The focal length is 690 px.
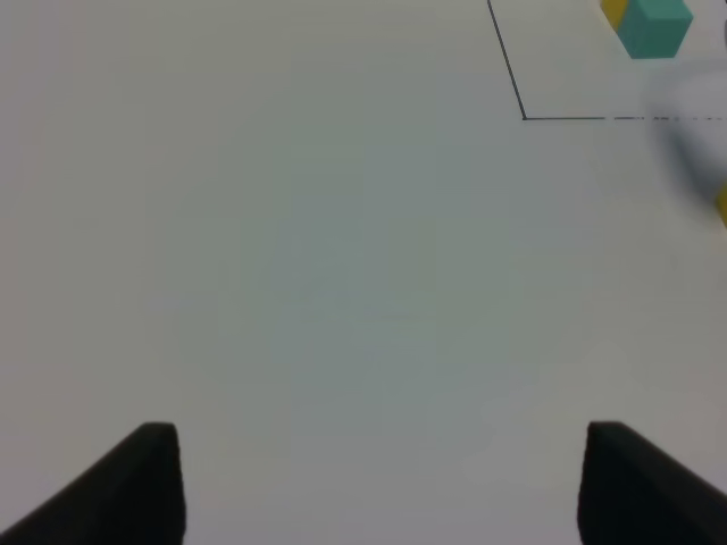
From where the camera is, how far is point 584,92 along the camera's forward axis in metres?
0.487

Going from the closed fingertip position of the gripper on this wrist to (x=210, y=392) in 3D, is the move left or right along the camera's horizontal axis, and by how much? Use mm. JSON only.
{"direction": "left", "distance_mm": 78}

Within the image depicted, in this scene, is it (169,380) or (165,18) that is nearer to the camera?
(169,380)

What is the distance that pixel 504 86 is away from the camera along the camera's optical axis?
487 mm

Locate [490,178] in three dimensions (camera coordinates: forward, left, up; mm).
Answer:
(429, -75, 61)

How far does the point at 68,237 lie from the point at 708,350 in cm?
34.4

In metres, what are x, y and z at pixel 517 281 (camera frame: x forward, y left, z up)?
(0.378, -0.081, -0.002)

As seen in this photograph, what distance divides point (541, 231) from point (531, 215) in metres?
0.013

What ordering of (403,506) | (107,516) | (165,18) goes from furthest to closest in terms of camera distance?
(165,18) → (403,506) → (107,516)

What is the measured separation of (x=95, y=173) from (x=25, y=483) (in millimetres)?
190

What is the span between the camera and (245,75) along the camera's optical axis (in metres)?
0.478

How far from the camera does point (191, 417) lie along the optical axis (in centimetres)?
31.8

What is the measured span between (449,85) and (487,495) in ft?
0.961

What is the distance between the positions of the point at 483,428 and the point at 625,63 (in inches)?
12.77

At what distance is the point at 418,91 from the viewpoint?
0.479 metres

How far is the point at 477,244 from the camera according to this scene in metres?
0.393

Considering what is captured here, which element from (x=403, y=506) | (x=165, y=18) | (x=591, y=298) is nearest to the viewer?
(x=403, y=506)

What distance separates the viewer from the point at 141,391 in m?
0.324

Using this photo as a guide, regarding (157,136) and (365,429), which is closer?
(365,429)

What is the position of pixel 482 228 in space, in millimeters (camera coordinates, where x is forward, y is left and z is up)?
(401, -65, 28)

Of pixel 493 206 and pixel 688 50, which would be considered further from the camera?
pixel 688 50

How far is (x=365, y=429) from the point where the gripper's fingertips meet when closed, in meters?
0.199

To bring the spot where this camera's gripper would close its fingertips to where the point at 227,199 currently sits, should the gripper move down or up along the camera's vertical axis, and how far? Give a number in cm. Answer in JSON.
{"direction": "up", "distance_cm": 7.6}

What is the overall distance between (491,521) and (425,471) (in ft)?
0.113

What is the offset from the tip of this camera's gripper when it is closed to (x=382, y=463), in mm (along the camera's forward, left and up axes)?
(185, -2, -54)

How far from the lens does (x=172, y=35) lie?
0.500m

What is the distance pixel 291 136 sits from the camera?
442 millimetres
